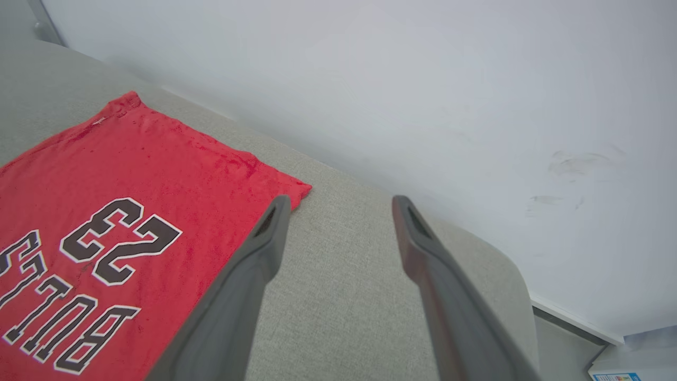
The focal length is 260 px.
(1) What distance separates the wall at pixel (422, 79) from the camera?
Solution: 433 millimeters
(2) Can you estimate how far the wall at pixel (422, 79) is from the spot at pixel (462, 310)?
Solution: 441 millimeters
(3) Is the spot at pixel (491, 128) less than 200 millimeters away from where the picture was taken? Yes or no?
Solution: no
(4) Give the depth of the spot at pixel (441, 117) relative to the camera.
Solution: 461 millimeters
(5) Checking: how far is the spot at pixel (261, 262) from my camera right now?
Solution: 77 millimeters
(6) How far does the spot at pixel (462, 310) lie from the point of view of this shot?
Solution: 63 millimeters
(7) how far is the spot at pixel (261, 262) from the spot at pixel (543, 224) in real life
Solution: 630 millimeters
